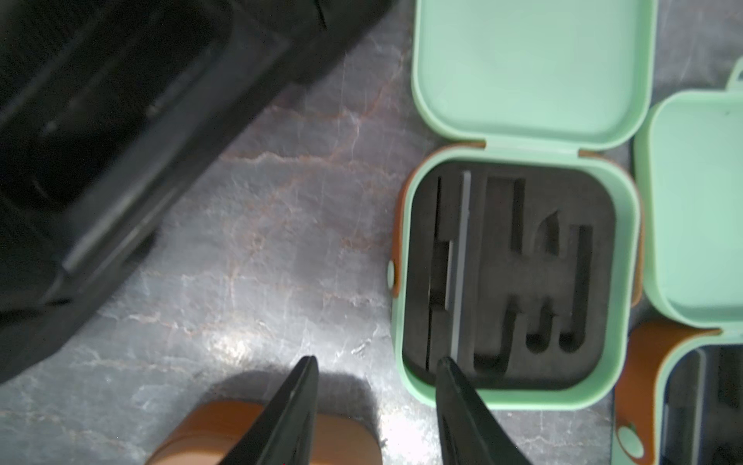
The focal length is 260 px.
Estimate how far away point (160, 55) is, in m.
0.092
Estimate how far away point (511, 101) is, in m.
0.123
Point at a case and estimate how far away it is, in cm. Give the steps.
Position in the image: (532, 76)
Edges: (400, 192), (641, 209)
Size in the image = √((641 − 400)² + (209 − 192)²) = 242 px
True size ≈ 11.6 cm
Depth = focal length × true size / size in the image = 260 × 11.6 / 242 = 12.5 cm
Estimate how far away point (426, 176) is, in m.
0.117
